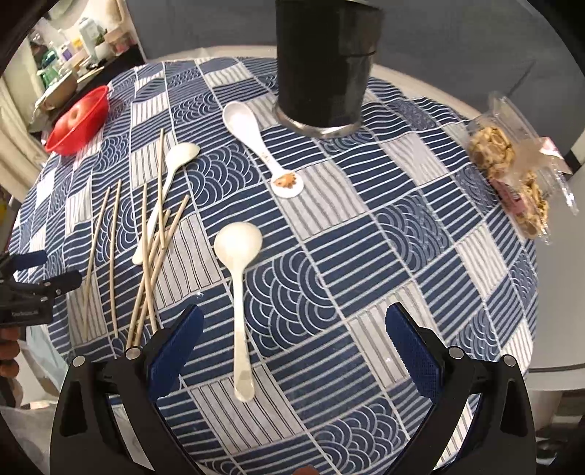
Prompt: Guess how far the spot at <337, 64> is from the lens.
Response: 15.5 centimetres.

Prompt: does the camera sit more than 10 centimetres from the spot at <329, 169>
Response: Yes.

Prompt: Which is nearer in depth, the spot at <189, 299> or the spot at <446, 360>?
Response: The spot at <446, 360>.

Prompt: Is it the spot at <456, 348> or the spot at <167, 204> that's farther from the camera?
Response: The spot at <167, 204>.

